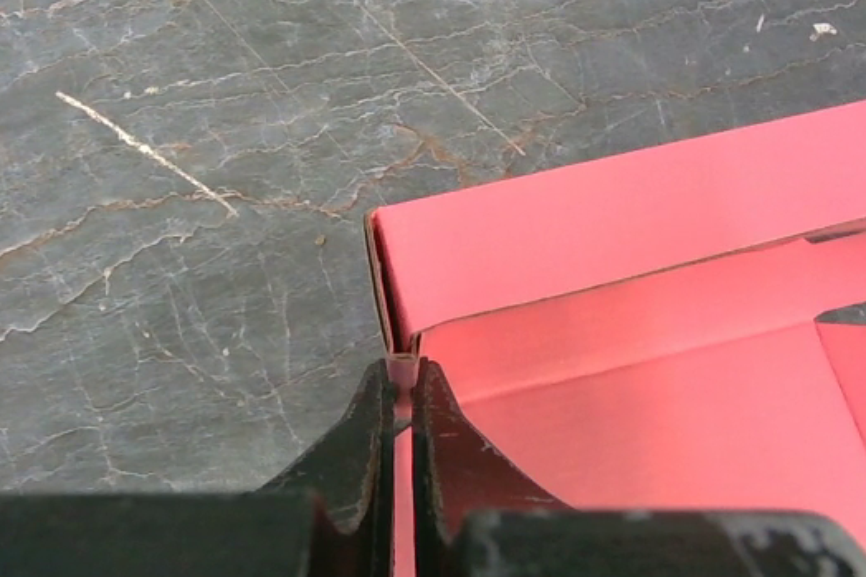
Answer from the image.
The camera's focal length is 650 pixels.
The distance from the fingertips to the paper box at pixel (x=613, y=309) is 69 millimeters.
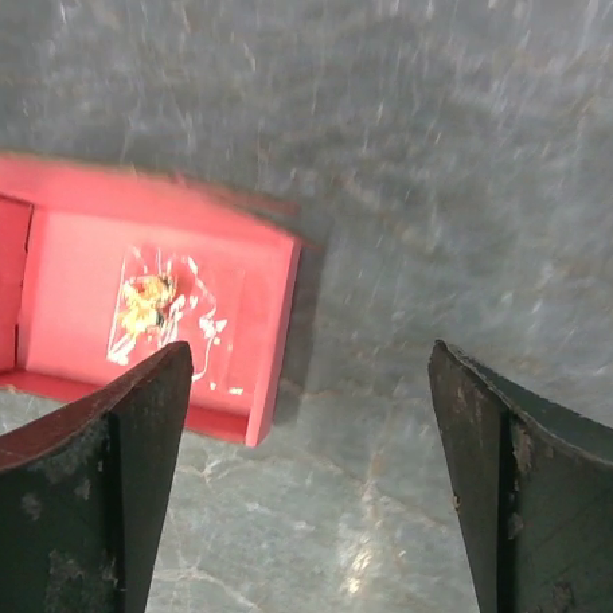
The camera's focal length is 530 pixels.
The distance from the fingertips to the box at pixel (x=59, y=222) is 146 millimeters.
